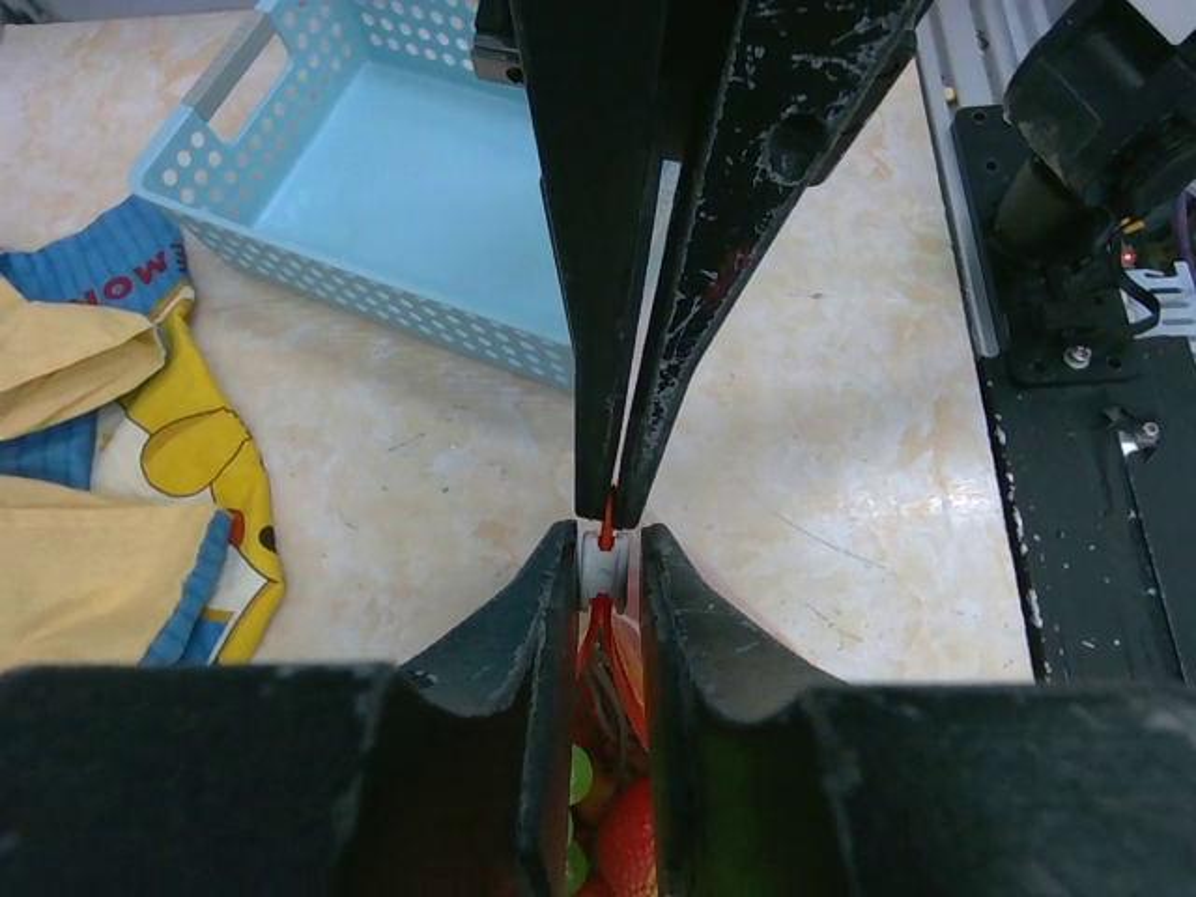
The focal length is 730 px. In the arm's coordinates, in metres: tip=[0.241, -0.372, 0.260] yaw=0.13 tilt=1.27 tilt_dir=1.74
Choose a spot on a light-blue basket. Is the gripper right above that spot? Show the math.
Light-blue basket: pixel (376, 187)
Where the gripper would land: (612, 543)
Offset right in the picture ≈ -0.193 m
Offset up in the picture ≈ 0.311 m
Picture right, in the arm's axes = (cos(yaw), sin(yaw)) = (cos(0.13), sin(0.13)) = (0.992, 0.130)
Picture up, in the arm's axes = (-sin(yaw), cos(yaw)) = (-0.130, 0.992)
Move = offset right · picture right + offset up · picture up = -0.193 · (0.992, 0.130) + 0.311 · (-0.130, 0.992) = (-0.232, 0.283) m
Target = tip + move = (0.241, -0.372) + (-0.232, 0.283) = (0.009, -0.089) m
Distance to move = √((-0.232)² + 0.283²) = 0.366 m
Lined up (within 0.02 m)? 0.366 ≥ 0.02, so no
